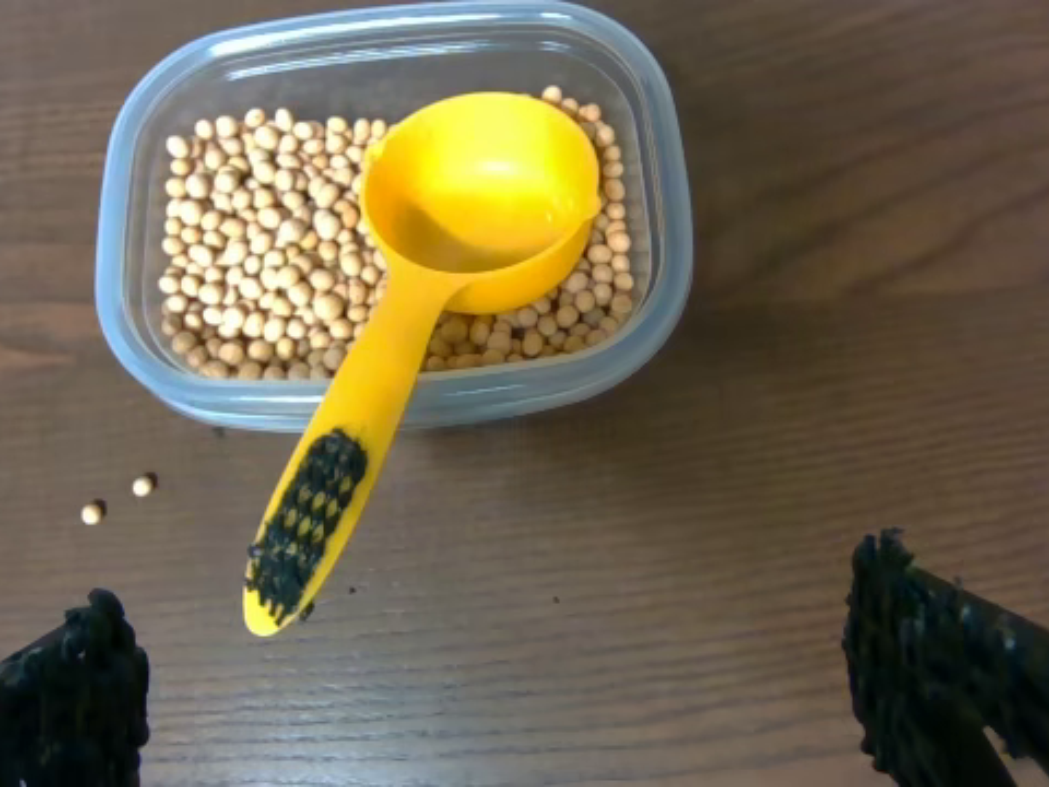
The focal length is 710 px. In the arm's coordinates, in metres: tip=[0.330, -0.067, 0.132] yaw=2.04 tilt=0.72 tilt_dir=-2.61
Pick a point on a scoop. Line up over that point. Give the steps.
Scoop: at (481, 204)
Spot straight below the gripper: (494, 622)
Error right in the picture: about -0.001 m
Error up in the picture: about 0.122 m
Picture right, in the arm's axes = (cos(yaw), sin(yaw)) = (cos(2.04), sin(2.04)) = (-0.452, 0.892)
Picture up, in the arm's axes = (-sin(yaw), cos(yaw)) = (-0.892, -0.452)
Move = error right * picture right + error up * picture up = -0.001 * (-0.452, 0.892) + 0.122 * (-0.892, -0.452) = (-0.108, -0.056) m
Goal = tip + move = (0.330, -0.067) + (-0.108, -0.056) = (0.222, -0.123) m
Distance to move = sqrt((-0.108)^2 + (-0.056)^2) = 0.122 m
Lined up before moving (within 0.02 m)? 0.122 >= 0.02, so no
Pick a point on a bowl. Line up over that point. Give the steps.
Bowl: at (374, 62)
Spot straight below the gripper: (494, 622)
Error right in the picture: about -0.033 m
Error up in the picture: about 0.161 m
Picture right, in the arm's axes = (cos(yaw), sin(yaw)) = (cos(2.04), sin(2.04)) = (-0.452, 0.892)
Picture up, in the arm's axes = (-sin(yaw), cos(yaw)) = (-0.892, -0.452)
Move = error right * picture right + error up * picture up = -0.033 * (-0.452, 0.892) + 0.161 * (-0.892, -0.452) = (-0.129, -0.102) m
Goal = tip + move = (0.330, -0.067) + (-0.129, -0.102) = (0.201, -0.169) m
Distance to move = sqrt((-0.129)^2 + (-0.102)^2) = 0.164 m
Lined up before moving (within 0.02 m)? 0.164 >= 0.02, so no
